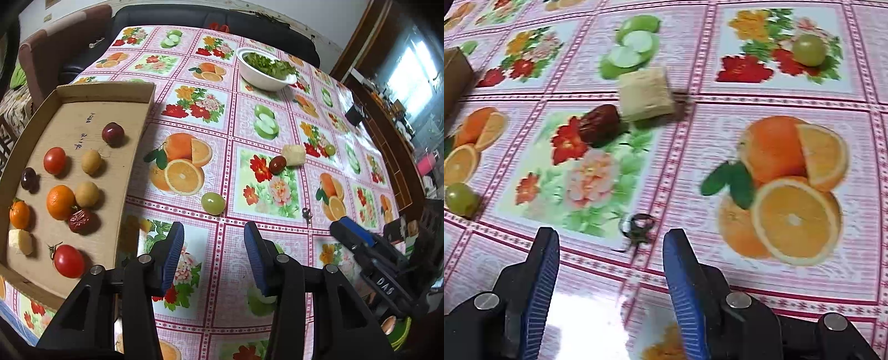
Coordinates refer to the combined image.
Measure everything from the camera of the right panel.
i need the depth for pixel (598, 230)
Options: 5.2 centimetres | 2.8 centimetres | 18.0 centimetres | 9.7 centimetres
18.0 centimetres
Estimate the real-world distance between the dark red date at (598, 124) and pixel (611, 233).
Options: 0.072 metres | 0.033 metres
0.072 metres
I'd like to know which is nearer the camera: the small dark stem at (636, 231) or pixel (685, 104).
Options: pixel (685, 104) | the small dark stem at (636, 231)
the small dark stem at (636, 231)
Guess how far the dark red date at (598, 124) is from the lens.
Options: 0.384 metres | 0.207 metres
0.207 metres
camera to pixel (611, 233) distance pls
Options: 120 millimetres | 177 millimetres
177 millimetres
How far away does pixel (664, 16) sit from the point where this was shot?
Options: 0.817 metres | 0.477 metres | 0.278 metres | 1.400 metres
0.278 metres
